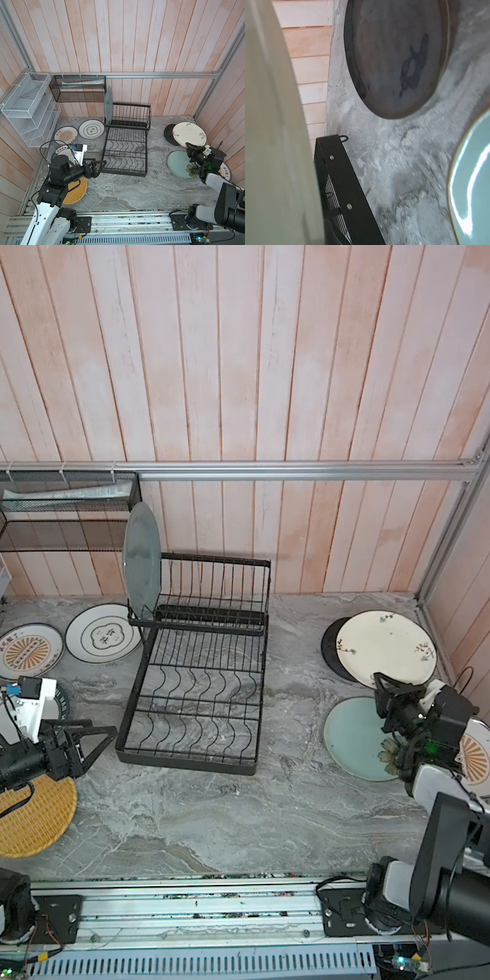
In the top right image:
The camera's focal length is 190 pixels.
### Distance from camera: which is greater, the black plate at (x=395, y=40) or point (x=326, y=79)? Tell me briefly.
My answer is point (x=326, y=79).

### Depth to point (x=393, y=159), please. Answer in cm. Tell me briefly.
The depth is 29.6 cm.

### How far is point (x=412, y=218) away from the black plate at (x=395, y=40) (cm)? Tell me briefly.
roughly 21.5 cm

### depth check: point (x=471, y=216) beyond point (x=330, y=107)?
no

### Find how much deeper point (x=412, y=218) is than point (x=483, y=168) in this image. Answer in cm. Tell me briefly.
It's 10.6 cm farther away.

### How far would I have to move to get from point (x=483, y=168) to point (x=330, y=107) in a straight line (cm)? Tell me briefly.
About 38.5 cm.

